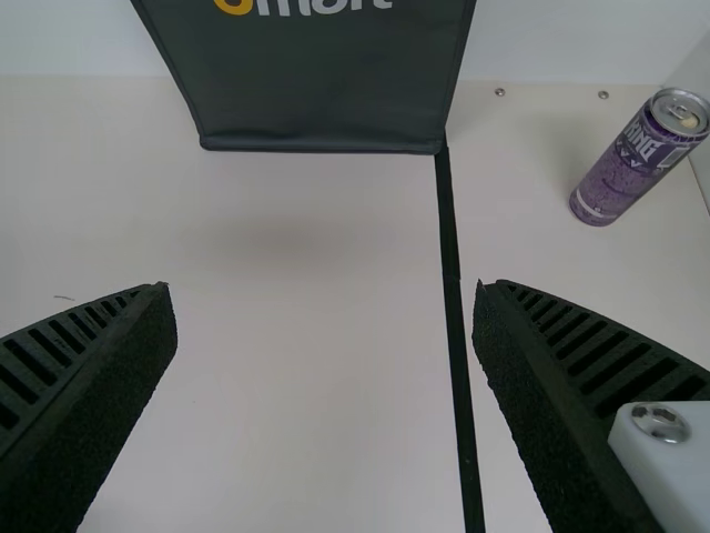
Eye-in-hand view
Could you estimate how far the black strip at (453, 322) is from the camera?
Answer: ~45.1cm
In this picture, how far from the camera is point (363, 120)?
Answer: ~50.0cm
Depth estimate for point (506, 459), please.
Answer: ~39.6cm
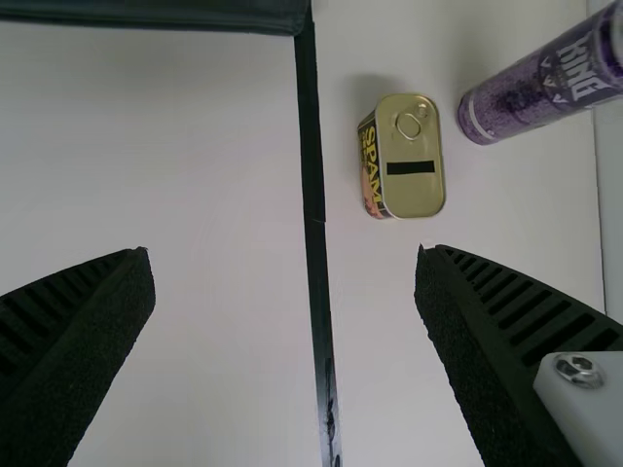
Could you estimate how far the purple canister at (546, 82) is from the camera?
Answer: ~26.4cm
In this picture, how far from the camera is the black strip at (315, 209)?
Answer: ~33.9cm
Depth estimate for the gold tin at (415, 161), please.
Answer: ~31.0cm
